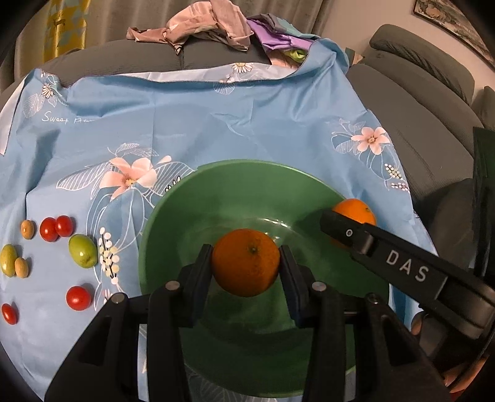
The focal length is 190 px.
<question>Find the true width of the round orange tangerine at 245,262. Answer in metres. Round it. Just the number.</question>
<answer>0.04</answer>
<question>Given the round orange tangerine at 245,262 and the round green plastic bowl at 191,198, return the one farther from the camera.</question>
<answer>round green plastic bowl</answer>
